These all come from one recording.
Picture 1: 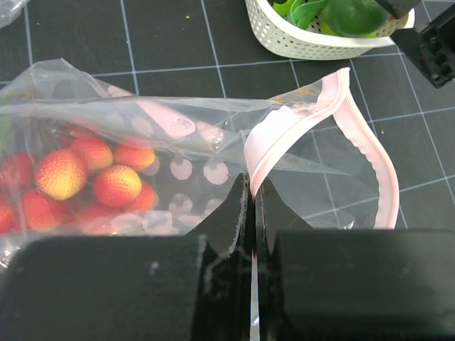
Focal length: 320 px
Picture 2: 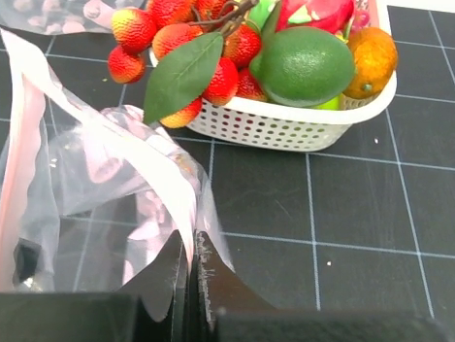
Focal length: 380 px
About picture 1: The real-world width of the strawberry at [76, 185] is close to 45 millimetres.
